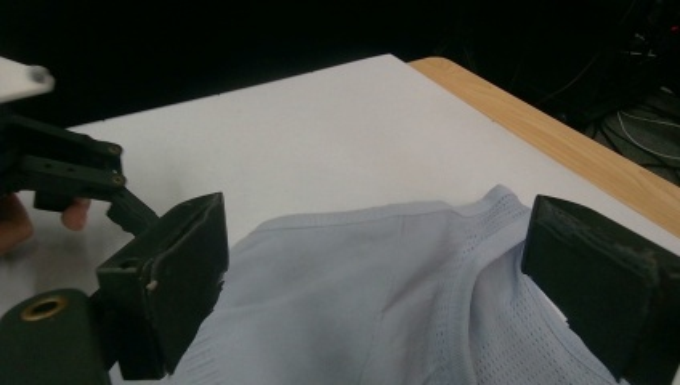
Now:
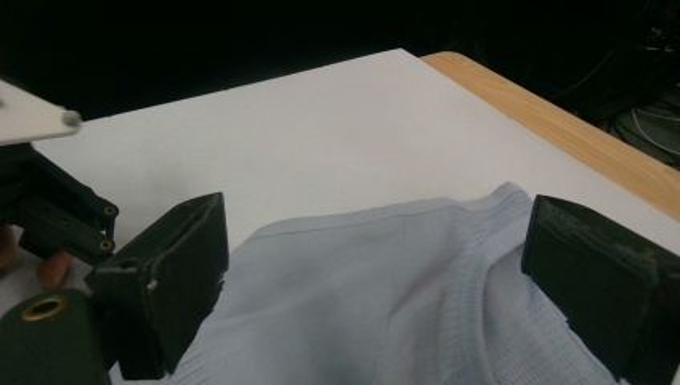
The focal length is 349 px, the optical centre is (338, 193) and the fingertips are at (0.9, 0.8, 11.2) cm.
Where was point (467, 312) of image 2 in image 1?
[456, 310]
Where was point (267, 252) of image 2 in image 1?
[268, 247]
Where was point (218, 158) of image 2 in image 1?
[217, 158]
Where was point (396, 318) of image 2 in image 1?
[390, 313]
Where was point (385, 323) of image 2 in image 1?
[380, 317]
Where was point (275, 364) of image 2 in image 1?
[277, 352]
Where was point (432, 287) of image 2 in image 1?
[425, 286]
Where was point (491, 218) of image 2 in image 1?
[482, 223]
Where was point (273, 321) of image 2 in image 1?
[276, 311]
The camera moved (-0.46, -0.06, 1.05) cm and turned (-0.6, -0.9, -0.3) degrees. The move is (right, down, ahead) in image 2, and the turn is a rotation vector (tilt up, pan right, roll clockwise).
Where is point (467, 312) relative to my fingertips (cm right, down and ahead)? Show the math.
In image 1: (456, 310)
Lens distortion: small
Without the rotation = (456, 310) rotated by (0.6, 0.9, 0.3) degrees = (461, 307)
Shift in x = 461 - 467 = -6 px, too small to triangulate
Depth: about 18.1 cm
Right of the camera = (x - centre x) * depth / focal length = (467 - 338) * 18.1 / 349 = 6.7 cm
Down from the camera = (y - centre y) * depth / focal length = (312 - 193) * 18.1 / 349 = 6.2 cm
Offset = (right, down, depth) - fingertips = (6.7, 6.2, 18.1) - (0.9, 0.8, 11.2) = (5.8, 5.4, 6.9) cm
Would the fingertips close on that exact spot? no
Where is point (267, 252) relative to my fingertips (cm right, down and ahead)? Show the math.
In image 1: (268, 247)
Lens distortion: small
Without the rotation = (268, 247) rotated by (0.6, 0.9, 0.3) degrees = (274, 243)
Shift in y = 243 - 252 = -9 px, too small to triangulate
Depth: about 19.5 cm
Right of the camera = (x - centre x) * depth / focal length = (267 - 338) * 19.5 / 349 = -4.0 cm
Down from the camera = (y - centre y) * depth / focal length = (252 - 193) * 19.5 / 349 = 3.3 cm
Offset = (right, down, depth) - fingertips = (-4.0, 3.3, 19.5) - (0.9, 0.8, 11.2) = (-4.9, 2.5, 8.3) cm
Would the fingertips close on that exact spot? no
